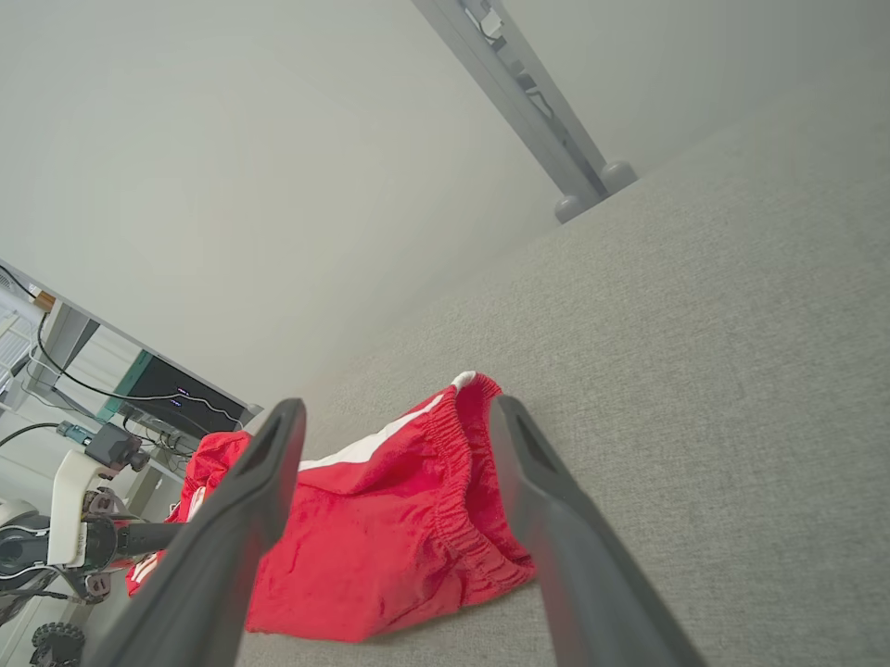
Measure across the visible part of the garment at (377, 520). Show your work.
Real size ≈ 12.3 cm
Endpoints: (353, 444), (410, 625)
Apparent size = √((410 − 353)² + (625 − 444)²) = 190 px
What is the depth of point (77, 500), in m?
0.339
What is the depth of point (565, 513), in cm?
7.1
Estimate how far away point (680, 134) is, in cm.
56.5
